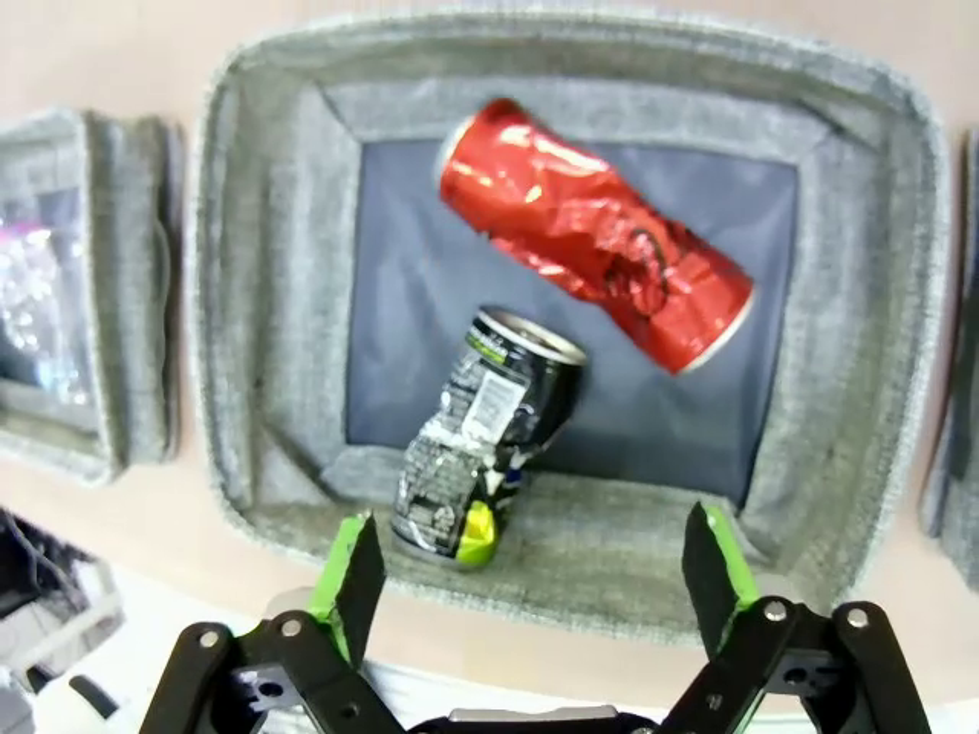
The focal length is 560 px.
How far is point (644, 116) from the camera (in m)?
0.22
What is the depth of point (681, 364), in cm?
19.7
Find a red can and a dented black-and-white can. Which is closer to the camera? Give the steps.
Red can: pixel (597, 230), depth ~ 19.4 cm
Dented black-and-white can: pixel (481, 436), depth ~ 22.8 cm
Compare the depths: 19.4 < 22.8
Closer: red can
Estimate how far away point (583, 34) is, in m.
0.17
